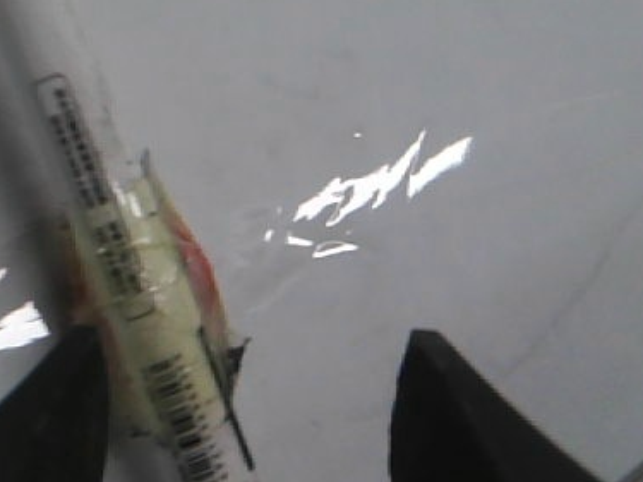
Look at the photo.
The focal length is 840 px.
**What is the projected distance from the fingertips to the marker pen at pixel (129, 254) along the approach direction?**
3.3 centimeters or so.

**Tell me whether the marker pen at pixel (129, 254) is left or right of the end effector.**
Left for the marker pen at pixel (129, 254).

